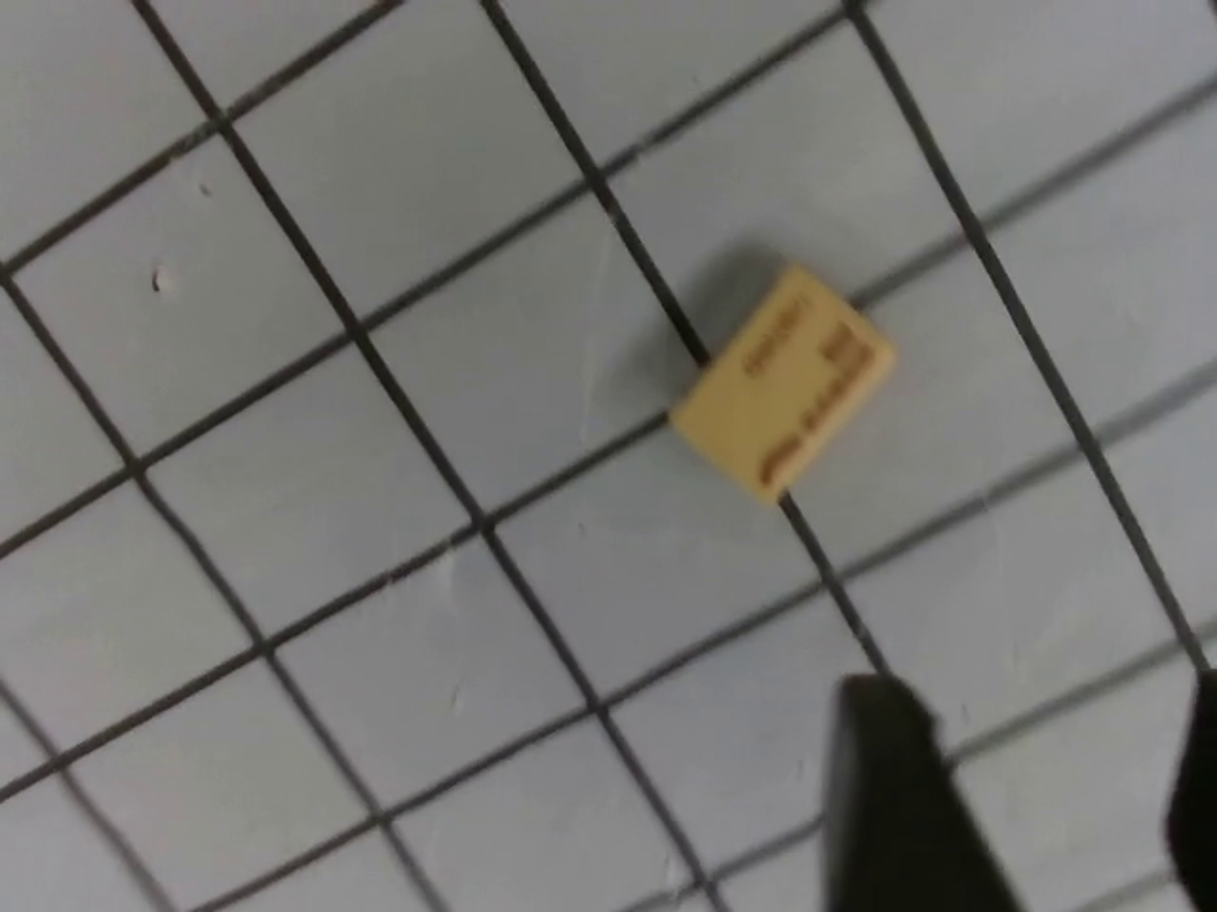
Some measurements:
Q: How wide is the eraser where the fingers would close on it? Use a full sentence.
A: The eraser is approximately 26 mm in width.
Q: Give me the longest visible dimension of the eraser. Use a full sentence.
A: The actual length of the eraser is close to 36 mm.
